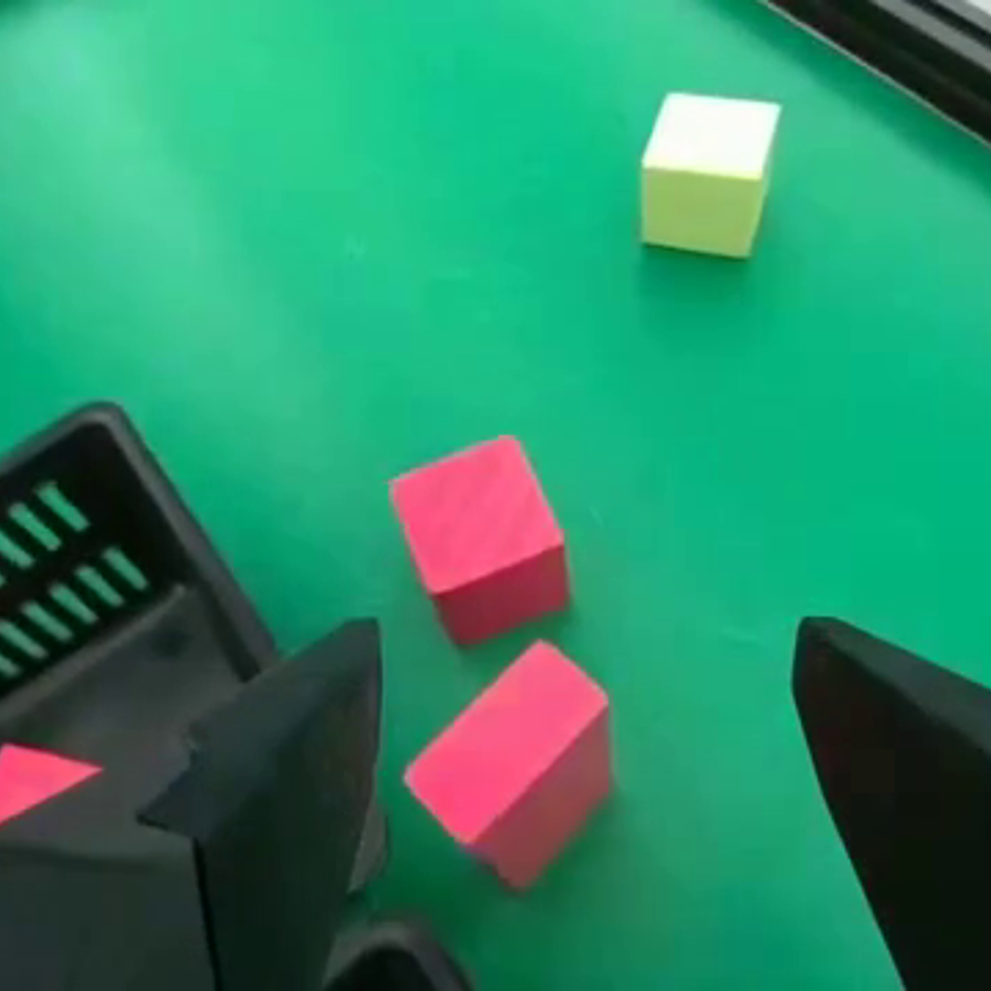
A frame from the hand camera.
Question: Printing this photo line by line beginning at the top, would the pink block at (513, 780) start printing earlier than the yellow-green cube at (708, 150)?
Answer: no

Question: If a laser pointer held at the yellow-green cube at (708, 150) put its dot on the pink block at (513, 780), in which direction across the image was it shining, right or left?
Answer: left

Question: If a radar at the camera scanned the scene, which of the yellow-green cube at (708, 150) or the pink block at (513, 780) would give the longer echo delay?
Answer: the yellow-green cube

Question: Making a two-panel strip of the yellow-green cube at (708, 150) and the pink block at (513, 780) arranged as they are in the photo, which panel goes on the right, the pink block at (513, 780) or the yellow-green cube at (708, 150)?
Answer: the yellow-green cube

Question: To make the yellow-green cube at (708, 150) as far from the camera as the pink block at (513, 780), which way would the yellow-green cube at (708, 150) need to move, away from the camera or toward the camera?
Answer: toward the camera

